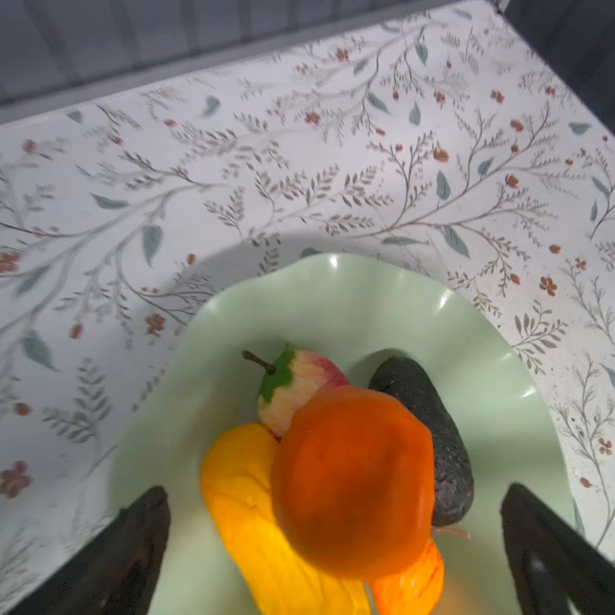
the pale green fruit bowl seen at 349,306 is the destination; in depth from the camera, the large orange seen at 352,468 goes farther
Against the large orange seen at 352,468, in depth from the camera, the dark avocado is farther.
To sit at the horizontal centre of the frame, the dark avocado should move left.
